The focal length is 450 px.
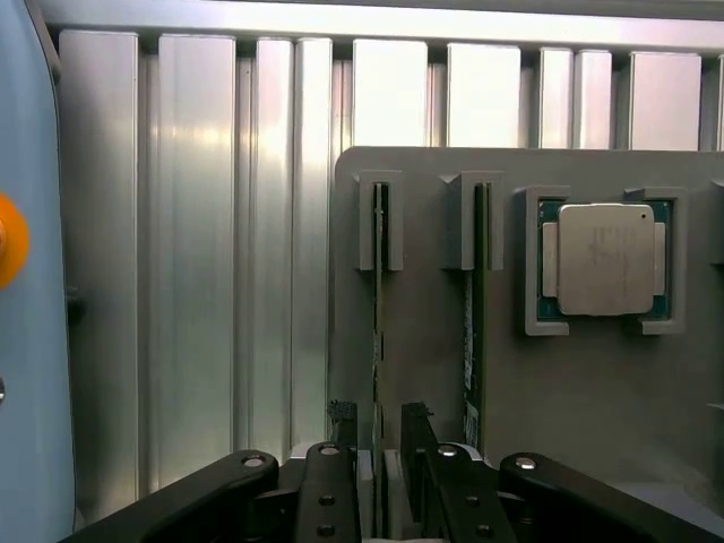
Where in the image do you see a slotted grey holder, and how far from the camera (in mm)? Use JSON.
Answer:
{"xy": [429, 338], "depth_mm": 182}

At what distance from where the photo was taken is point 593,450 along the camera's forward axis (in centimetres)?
18.6

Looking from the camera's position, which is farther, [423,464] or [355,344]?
[355,344]

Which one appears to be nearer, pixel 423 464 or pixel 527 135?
pixel 423 464

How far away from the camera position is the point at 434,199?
181 millimetres

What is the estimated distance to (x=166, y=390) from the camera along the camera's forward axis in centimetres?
18.7

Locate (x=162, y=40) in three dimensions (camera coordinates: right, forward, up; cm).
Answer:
(-8.2, 18.1, 9.7)

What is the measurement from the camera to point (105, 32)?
18.0cm

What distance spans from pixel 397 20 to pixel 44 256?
16.2 centimetres

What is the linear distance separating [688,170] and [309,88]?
163 millimetres

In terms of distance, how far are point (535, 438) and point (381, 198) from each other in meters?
0.119

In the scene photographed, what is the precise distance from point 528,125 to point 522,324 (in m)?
0.086

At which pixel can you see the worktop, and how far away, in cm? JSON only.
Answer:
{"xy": [204, 283], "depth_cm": 18.6}

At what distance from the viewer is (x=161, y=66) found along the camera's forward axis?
0.182 meters

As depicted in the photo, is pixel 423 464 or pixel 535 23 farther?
pixel 535 23

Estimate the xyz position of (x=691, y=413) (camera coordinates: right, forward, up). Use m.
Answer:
(0.141, 0.188, -0.058)

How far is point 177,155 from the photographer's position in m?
0.184

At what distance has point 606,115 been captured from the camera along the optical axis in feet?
0.624

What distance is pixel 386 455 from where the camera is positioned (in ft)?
0.583

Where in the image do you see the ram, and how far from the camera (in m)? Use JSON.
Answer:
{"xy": [380, 294], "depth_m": 0.160}
